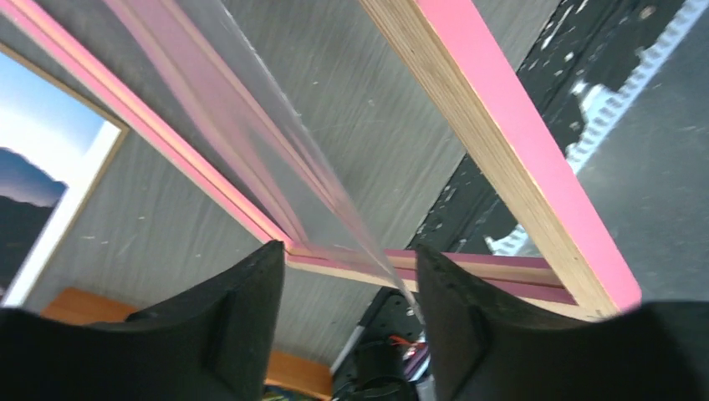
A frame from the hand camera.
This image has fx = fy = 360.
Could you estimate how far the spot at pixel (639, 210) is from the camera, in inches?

17.0

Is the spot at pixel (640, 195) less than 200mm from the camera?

no

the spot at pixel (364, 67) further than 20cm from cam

yes

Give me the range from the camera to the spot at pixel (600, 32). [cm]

34.5

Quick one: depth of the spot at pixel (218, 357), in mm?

68

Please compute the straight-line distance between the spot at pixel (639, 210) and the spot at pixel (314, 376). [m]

0.458

